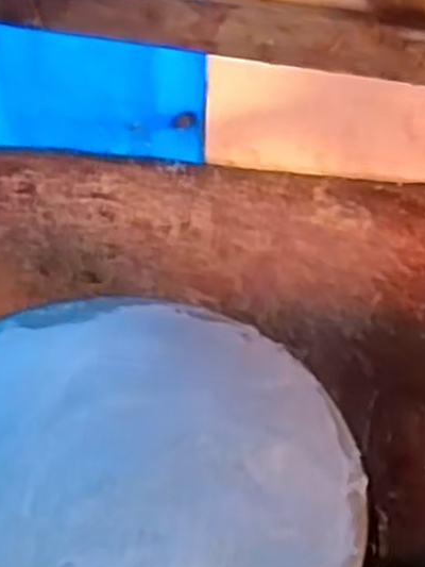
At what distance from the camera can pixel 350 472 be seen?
2.107ft

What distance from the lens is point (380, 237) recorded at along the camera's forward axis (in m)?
0.851

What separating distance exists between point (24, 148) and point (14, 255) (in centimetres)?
16.3

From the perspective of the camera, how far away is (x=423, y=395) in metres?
1.010

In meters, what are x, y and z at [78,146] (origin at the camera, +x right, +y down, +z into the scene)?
(-0.139, -0.144, 0.878)

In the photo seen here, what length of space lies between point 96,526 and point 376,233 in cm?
41.6

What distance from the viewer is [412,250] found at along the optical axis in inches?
33.60

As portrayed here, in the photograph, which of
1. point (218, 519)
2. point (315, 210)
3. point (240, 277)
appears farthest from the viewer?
point (240, 277)

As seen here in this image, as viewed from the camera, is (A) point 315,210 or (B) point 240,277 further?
(B) point 240,277

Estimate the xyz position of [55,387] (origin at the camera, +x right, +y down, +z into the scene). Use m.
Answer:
(-0.118, 0.078, 0.662)

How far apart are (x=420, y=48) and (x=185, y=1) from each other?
0.651 ft

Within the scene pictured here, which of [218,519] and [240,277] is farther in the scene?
[240,277]

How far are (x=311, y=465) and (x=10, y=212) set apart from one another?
1.576ft

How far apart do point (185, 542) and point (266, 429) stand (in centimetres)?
11.6

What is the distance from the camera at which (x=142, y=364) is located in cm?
69.0

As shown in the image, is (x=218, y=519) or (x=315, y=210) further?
(x=315, y=210)

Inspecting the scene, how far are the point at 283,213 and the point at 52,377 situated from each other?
0.311 metres

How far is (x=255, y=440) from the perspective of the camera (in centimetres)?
65.4

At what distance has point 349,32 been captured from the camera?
0.662 meters

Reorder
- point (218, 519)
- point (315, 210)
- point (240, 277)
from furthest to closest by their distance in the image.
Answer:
point (240, 277)
point (315, 210)
point (218, 519)

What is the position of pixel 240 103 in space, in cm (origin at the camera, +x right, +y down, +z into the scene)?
(2.8, -17.7, 81.2)

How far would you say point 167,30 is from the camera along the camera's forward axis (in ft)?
2.325

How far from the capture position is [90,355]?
0.690 m
